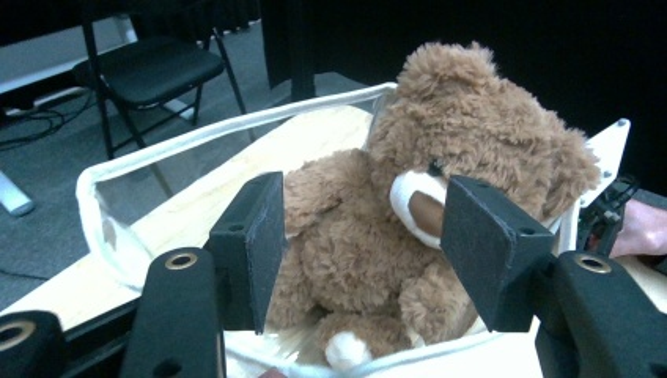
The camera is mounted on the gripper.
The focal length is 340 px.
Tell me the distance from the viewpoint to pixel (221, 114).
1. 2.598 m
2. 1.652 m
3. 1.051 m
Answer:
2.
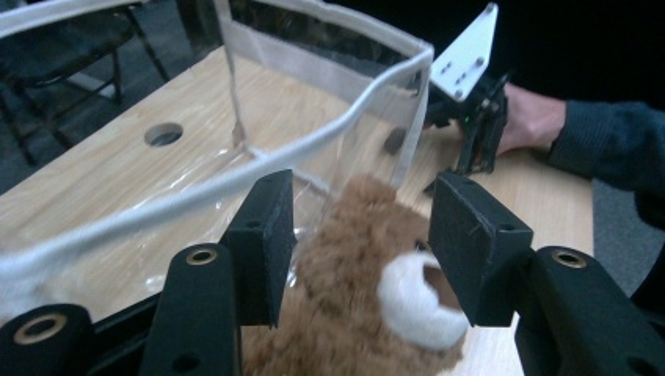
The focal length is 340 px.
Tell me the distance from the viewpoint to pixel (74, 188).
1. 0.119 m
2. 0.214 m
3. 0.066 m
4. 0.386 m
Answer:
4.
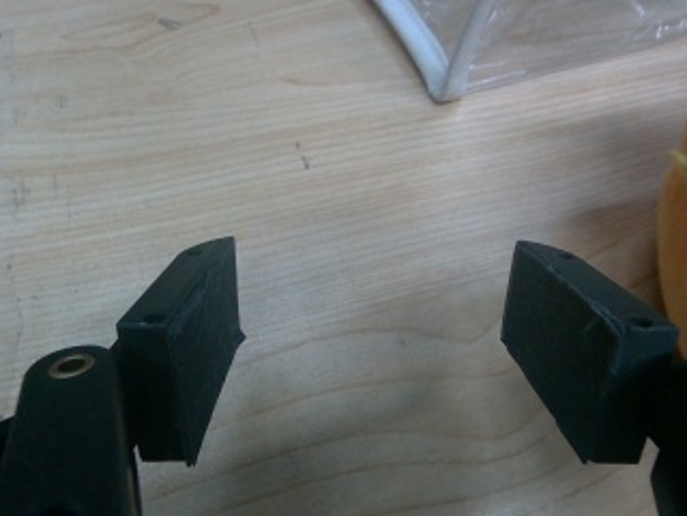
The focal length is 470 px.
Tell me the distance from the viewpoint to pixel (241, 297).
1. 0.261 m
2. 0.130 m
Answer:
2.
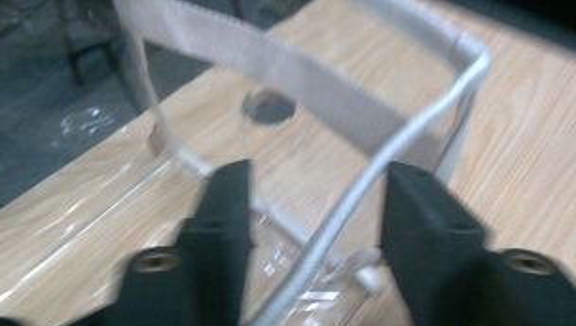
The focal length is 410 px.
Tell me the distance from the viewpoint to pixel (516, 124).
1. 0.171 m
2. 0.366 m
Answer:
2.
